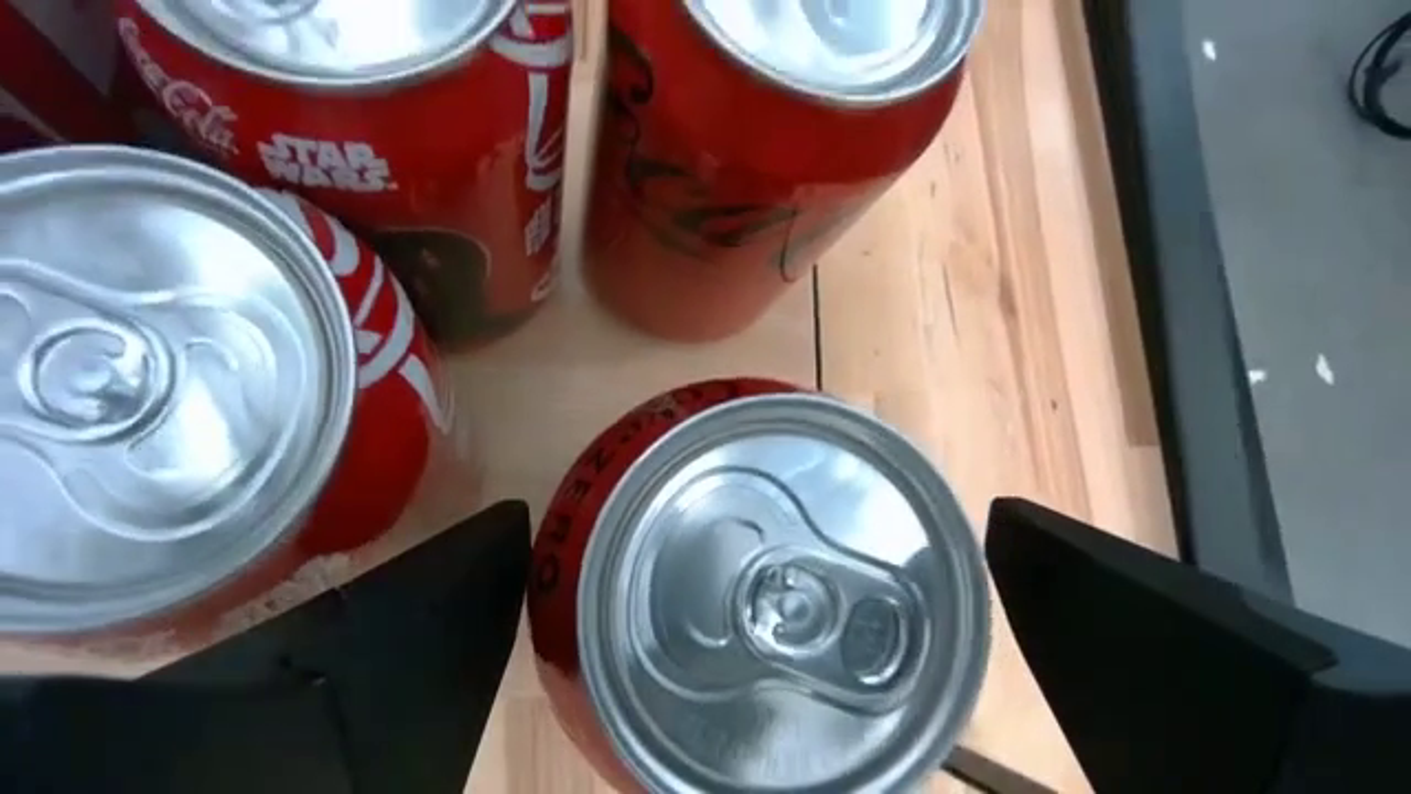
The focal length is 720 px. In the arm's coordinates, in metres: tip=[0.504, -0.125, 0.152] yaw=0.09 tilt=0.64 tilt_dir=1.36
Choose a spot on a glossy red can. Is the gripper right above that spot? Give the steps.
Glossy red can: pixel (761, 594)
Going straight down, the gripper lands at: (771, 521)
Gap right in the image ≈ -0.008 m
Gap up in the image ≈ -0.010 m
Image right, in the arm's axes = (cos(yaw), sin(yaw)) = (cos(0.09), sin(0.09)) = (0.996, 0.090)
Image up, in the arm's axes = (-sin(yaw), cos(yaw)) = (-0.090, 0.996)
Move = gap right × image right + gap up × image up = -0.008 × (0.996, 0.090) + (-0.010) × (-0.090, 0.996) = (-0.007, -0.011) m
Target = tip + move = (0.504, -0.125) + (-0.007, -0.011) = (0.497, -0.136) m
Distance to move = √((-0.007)² + (-0.011)²) = 0.013 m
Lined up (within 0.02 m)? 0.013 < 0.02, so yes
